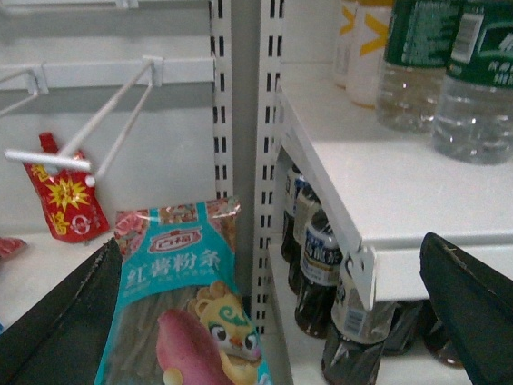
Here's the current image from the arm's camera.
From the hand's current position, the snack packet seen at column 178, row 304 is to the left.
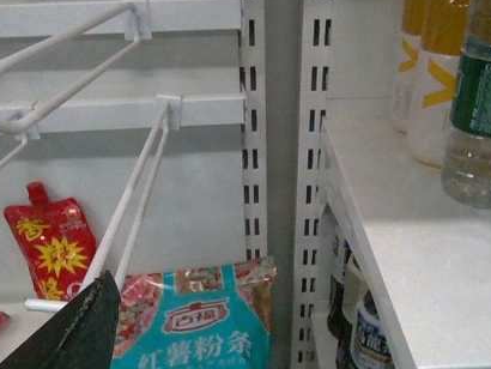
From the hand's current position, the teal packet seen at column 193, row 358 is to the left.
